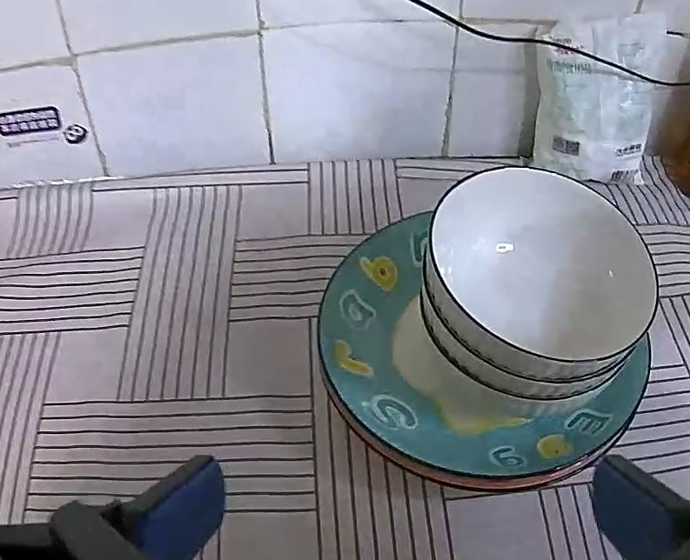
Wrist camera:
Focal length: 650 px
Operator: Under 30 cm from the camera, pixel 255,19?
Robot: No
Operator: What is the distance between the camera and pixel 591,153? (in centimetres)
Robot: Approximately 48.3 cm
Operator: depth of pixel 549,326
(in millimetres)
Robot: Approximately 312 mm
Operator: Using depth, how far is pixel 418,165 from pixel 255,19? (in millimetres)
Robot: Approximately 183 mm
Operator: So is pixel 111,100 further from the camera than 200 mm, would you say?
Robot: Yes
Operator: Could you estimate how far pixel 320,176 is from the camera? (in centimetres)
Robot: Approximately 52.9 cm
